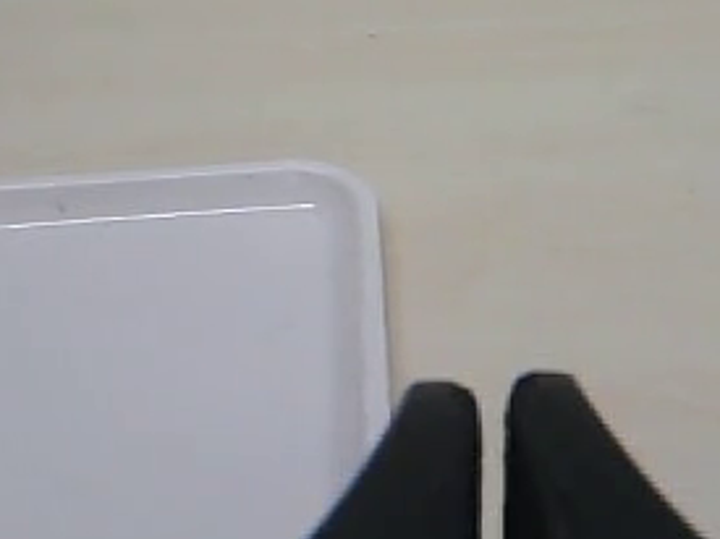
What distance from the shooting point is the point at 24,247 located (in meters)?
0.454

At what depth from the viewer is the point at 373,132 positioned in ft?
1.644

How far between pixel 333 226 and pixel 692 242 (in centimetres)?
12.2

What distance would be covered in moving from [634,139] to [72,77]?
23.9 cm

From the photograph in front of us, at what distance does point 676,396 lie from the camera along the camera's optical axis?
37.4 centimetres

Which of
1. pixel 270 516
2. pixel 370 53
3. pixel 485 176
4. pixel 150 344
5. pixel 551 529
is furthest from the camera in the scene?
pixel 370 53

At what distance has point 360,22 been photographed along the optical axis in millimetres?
575

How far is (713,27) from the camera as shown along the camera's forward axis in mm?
547

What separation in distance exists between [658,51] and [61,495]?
0.309 m

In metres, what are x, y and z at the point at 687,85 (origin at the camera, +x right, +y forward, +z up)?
(0.132, 0.510, 0.074)

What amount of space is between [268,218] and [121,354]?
3.01 inches

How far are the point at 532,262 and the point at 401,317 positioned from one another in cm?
5.0

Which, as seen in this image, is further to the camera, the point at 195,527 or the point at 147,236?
the point at 147,236

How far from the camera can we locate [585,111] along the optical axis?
0.502m

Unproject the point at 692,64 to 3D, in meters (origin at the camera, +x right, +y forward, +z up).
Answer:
(0.138, 0.523, 0.085)

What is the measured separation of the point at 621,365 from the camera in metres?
0.386

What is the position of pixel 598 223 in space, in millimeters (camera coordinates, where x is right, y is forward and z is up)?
(83, 443, 16)

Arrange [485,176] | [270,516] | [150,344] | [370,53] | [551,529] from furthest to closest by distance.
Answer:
[370,53], [485,176], [150,344], [270,516], [551,529]

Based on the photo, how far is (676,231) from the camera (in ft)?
1.428

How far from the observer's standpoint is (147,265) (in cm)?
44.1

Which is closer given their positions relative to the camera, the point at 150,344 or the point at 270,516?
the point at 270,516

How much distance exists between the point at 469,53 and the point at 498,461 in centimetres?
44.6

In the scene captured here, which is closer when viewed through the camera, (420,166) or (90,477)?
(90,477)
